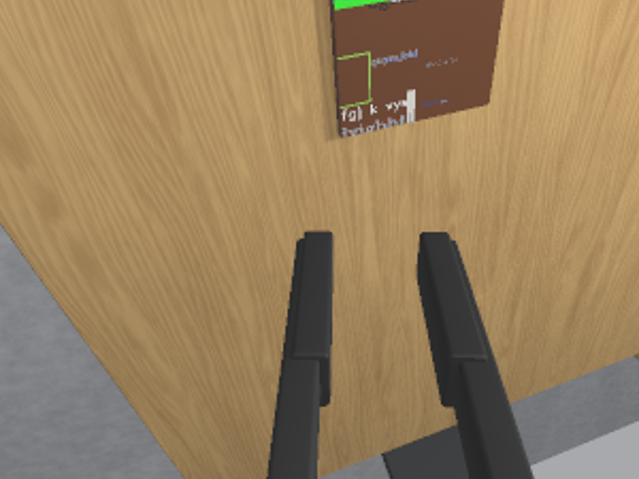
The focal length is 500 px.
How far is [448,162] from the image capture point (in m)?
0.524

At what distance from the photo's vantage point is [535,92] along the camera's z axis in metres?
0.487

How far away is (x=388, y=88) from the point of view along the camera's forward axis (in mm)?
425

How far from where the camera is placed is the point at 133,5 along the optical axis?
32.9cm

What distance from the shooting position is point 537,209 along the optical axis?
24.63 inches

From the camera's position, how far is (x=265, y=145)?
445 millimetres

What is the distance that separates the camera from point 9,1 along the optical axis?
30.8 cm
